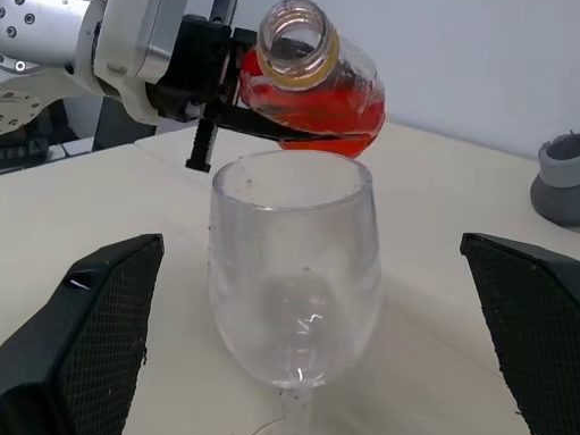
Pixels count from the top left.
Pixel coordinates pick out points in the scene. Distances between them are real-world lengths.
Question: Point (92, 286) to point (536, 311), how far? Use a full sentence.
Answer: Going straight from point (92, 286) to point (536, 311) covers 74 mm.

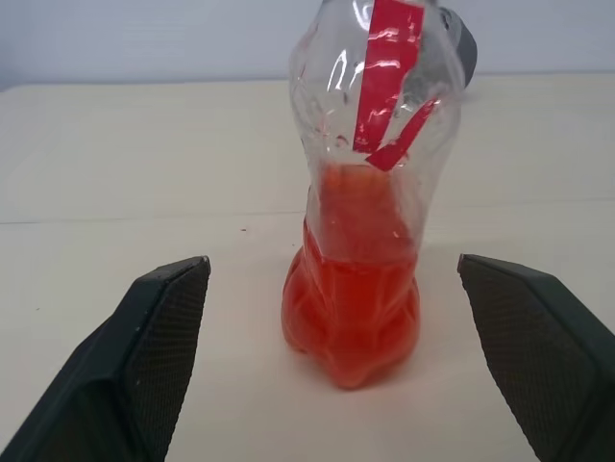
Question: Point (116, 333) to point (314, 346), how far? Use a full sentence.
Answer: Going straight from point (116, 333) to point (314, 346) covers 97 mm.

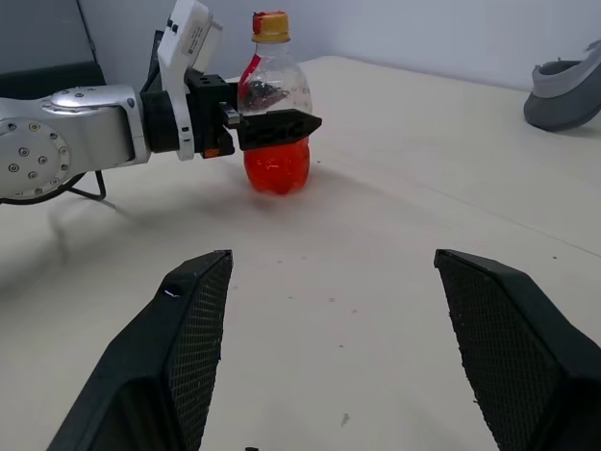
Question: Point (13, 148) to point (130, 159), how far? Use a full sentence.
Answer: Going straight from point (13, 148) to point (130, 159) covers 78 mm.

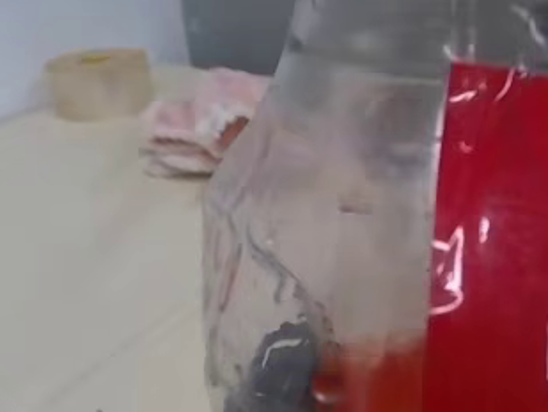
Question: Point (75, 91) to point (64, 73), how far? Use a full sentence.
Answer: Going straight from point (75, 91) to point (64, 73) covers 18 mm.

